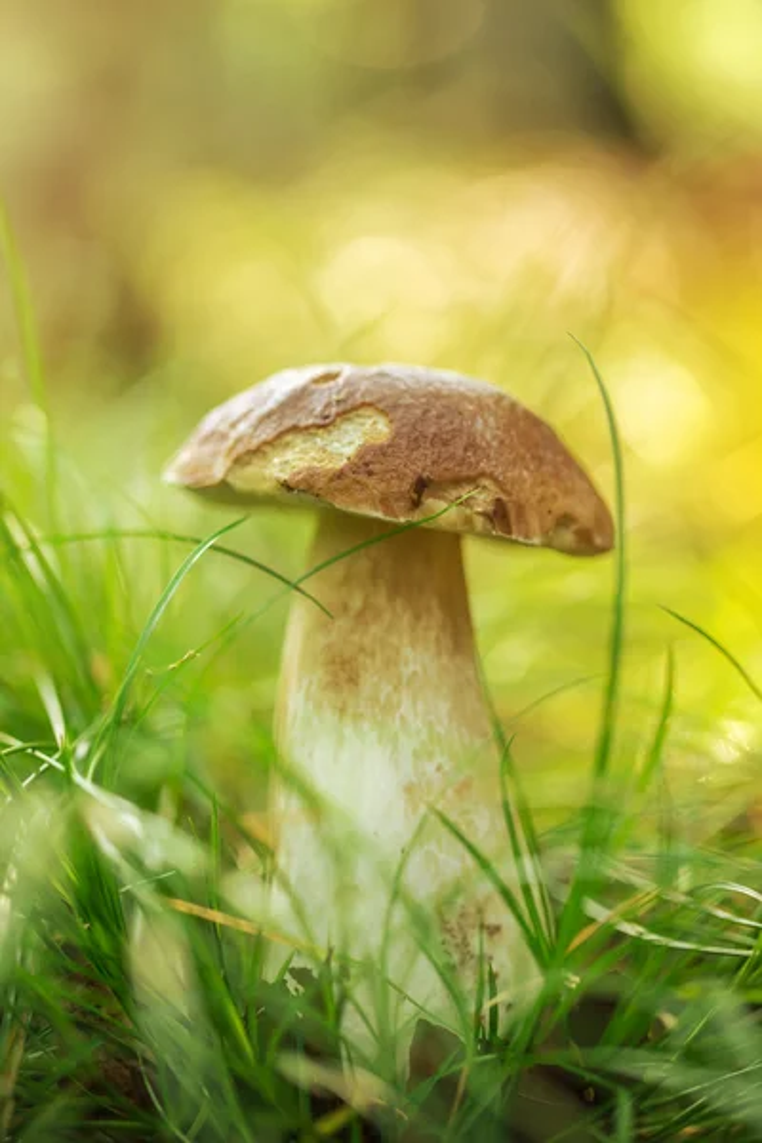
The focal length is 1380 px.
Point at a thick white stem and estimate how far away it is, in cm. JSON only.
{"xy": [391, 757], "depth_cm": 28.8}
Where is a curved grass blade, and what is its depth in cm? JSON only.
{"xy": [612, 688], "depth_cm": 23.7}
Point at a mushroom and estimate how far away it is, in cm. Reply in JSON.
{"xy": [395, 639], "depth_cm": 29.5}
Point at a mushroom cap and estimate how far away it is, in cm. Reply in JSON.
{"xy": [397, 456], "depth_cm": 26.3}
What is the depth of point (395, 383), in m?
0.27
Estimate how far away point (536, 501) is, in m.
0.27
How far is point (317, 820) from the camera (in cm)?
27.8
